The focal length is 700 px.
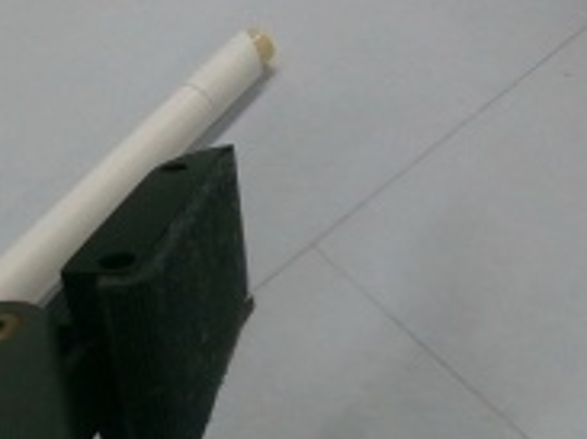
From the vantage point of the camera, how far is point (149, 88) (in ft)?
0.683

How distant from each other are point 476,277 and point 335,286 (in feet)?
0.113

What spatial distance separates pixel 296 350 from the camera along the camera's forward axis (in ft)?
0.520

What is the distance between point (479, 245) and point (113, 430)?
0.109 metres

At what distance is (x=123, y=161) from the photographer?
18.1cm

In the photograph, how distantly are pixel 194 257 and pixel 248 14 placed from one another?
0.146m

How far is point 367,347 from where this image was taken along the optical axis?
0.157 metres

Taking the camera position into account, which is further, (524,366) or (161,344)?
(524,366)

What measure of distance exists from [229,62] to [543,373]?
0.116m

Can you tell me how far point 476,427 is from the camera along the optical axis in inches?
5.70

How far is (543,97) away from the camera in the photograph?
0.196m

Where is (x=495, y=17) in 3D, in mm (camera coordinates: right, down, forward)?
(63, -63, 215)

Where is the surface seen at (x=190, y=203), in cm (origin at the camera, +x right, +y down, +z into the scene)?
(-1.3, -0.2, 9.6)

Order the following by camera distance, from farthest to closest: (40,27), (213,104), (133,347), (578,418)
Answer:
(40,27)
(213,104)
(578,418)
(133,347)

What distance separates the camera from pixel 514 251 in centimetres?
16.8

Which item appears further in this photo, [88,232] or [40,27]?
[40,27]

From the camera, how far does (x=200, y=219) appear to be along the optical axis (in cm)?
9.7

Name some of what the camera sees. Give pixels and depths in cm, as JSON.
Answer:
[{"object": "white marker", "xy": [110, 177], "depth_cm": 17.8}]
